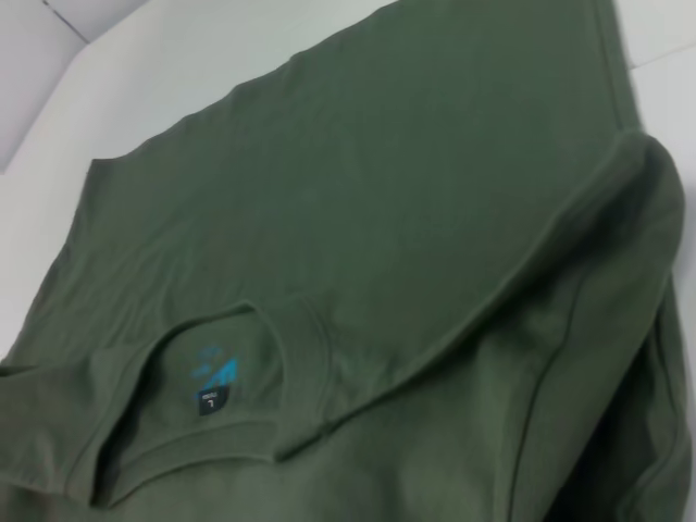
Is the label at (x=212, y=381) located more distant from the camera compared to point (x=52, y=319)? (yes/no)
No
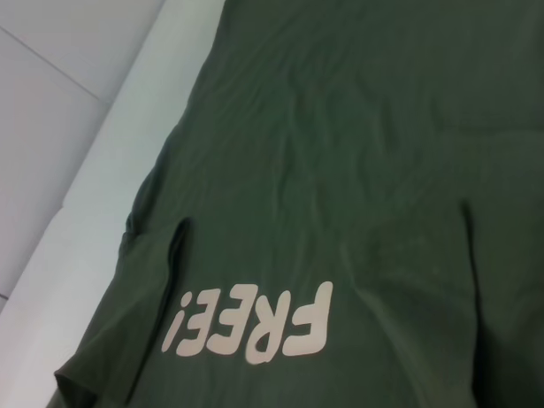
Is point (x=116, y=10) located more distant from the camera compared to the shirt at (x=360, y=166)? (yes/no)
Yes
